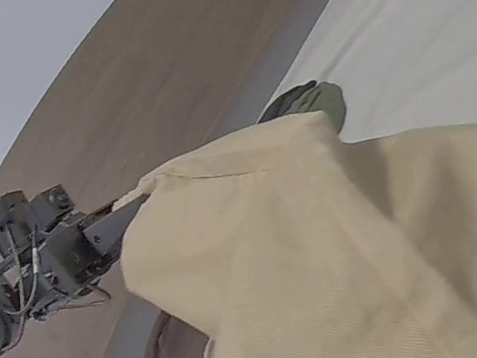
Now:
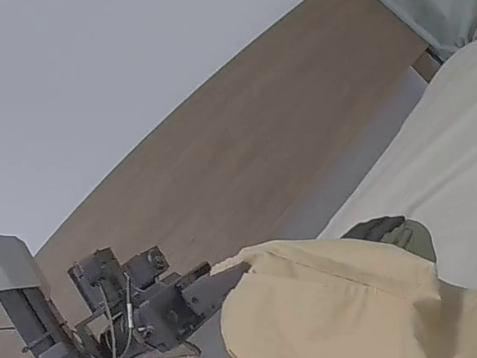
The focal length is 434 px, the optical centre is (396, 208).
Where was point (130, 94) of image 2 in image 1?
[38, 37]
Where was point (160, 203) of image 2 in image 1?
[84, 137]
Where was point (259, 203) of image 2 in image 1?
[186, 116]
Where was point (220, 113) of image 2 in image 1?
[130, 34]
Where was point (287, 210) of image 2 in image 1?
[217, 119]
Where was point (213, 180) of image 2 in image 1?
[135, 102]
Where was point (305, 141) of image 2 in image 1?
[223, 45]
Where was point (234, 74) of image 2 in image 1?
out of view
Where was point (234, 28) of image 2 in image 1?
out of view
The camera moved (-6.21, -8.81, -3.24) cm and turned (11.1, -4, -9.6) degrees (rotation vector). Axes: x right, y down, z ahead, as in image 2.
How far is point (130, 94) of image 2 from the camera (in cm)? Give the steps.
Same point in image 1: (38, 37)
Lens distortion: too large to triangulate
Estimated depth ≈ 102.8 cm
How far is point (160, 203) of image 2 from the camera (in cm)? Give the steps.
Same point in image 1: (84, 137)
Lens distortion: too large to triangulate
Estimated depth ≈ 94.3 cm
